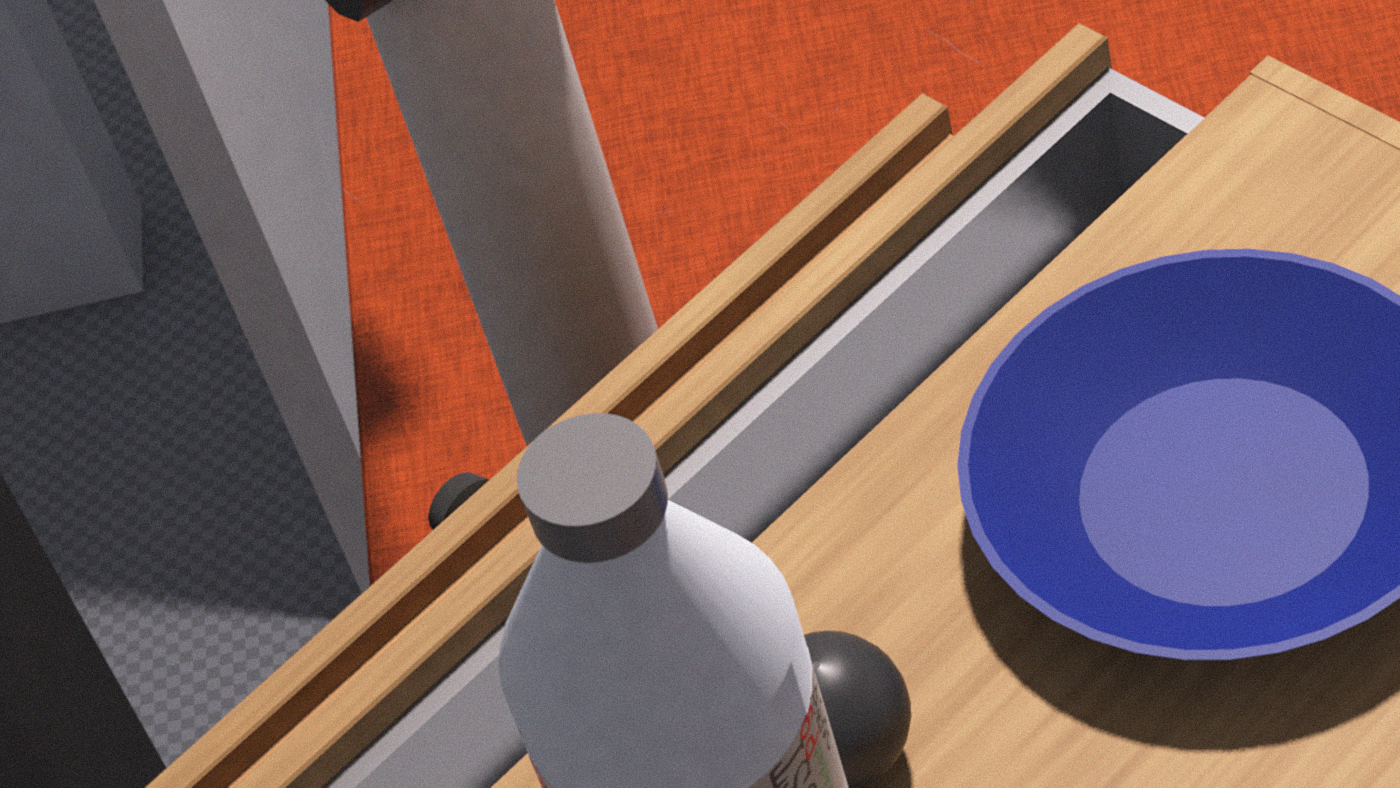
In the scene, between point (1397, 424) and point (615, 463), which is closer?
point (615, 463)

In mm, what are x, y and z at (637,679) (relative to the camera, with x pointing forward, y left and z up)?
(733, 13, -61)

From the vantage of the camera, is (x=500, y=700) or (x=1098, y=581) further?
(x=500, y=700)

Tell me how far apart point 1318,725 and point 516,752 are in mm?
249

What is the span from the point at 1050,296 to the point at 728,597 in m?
0.283

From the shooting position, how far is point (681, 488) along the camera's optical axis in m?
1.007

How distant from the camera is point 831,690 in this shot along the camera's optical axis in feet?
2.856

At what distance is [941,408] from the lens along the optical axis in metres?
0.977

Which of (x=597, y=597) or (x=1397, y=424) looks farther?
(x=1397, y=424)

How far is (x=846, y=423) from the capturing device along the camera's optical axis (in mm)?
1055

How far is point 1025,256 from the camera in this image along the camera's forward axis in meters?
1.085

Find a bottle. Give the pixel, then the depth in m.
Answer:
[652,633], 0.729 m

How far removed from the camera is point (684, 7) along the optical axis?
1.707 meters

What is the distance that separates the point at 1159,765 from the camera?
0.886 meters

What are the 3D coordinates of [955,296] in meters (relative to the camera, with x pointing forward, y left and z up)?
(1.066, -0.080, 0.031)

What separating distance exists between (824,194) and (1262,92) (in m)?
0.186

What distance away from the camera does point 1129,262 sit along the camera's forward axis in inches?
39.29

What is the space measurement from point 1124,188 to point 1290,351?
0.167m
